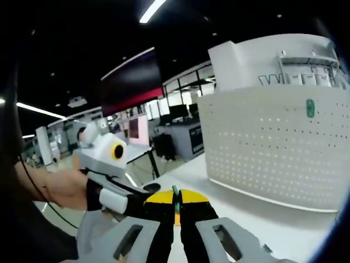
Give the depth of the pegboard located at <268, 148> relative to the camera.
10.1 in

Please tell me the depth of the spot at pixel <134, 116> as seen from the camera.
35.1 in

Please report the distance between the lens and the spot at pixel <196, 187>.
18.7 in

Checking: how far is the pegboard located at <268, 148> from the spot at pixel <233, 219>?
9.5 in

